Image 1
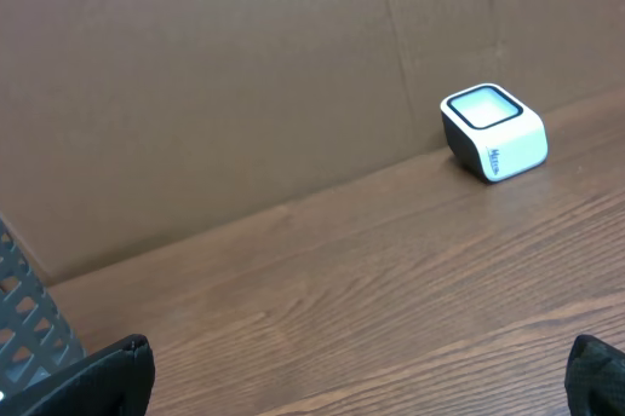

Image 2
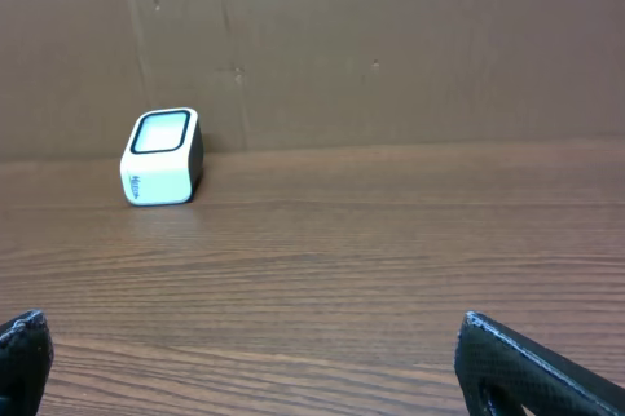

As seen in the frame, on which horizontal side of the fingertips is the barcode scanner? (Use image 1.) right
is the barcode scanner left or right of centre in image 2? left
